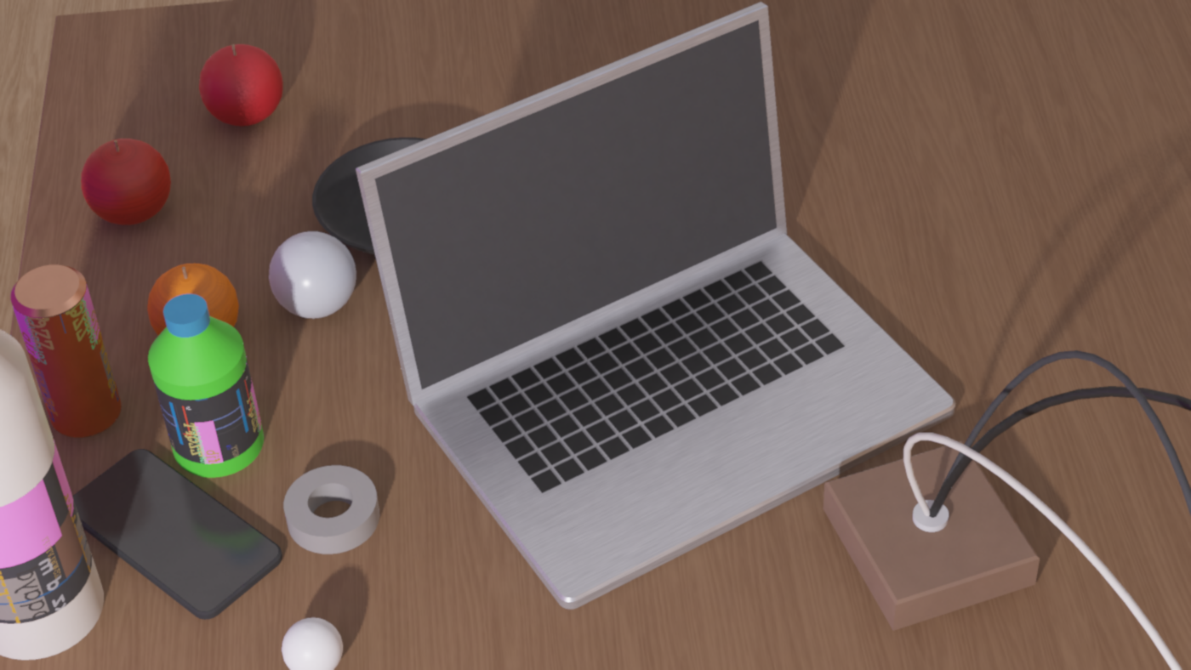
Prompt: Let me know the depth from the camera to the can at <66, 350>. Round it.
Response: About 1.5 m.

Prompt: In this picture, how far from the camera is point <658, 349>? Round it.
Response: About 1.6 m.

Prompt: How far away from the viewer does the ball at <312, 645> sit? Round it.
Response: About 1.4 m.

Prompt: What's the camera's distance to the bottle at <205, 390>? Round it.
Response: About 1.5 m.

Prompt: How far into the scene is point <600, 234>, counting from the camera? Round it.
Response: About 1.6 m.

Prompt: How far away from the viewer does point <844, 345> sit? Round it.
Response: About 1.6 m.

